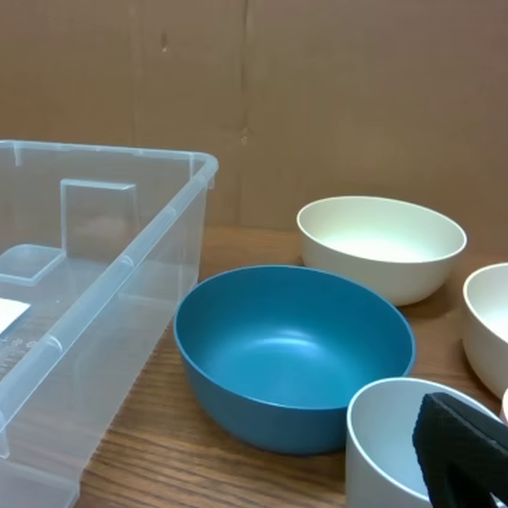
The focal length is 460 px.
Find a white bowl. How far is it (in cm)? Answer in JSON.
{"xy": [380, 240], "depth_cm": 53.4}
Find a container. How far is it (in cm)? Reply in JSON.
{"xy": [52, 226], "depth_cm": 55.2}
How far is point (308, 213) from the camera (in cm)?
51.7
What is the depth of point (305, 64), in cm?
52.4
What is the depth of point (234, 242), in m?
0.601
